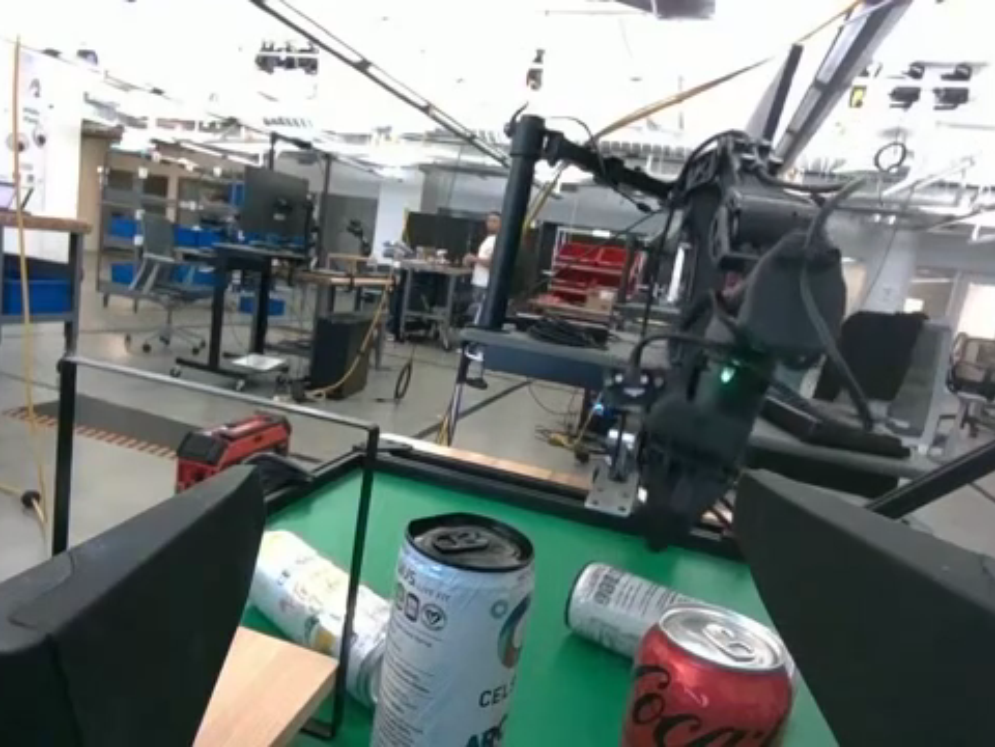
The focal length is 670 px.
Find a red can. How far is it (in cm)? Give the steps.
Location: (709, 698)
Endpoints: (635, 676), (788, 676)
Size in pixels = 788 - 635 = 153 px
True size: about 6.3 cm
Depth = focal length * true size / size in pixels = 670 * 6.3 / 153 = 27.6 cm
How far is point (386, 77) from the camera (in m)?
4.942
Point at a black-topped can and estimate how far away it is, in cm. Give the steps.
Location: (465, 557)
Endpoints: (388, 624), (521, 645)
Size in pixels = sqrt((521 - 388)^2 + (645 - 624)^2) = 135 px
True size: about 5.4 cm
Depth = focal length * true size / size in pixels = 670 * 5.4 / 135 = 26.8 cm
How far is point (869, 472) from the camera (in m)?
1.001
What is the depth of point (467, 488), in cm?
80.6
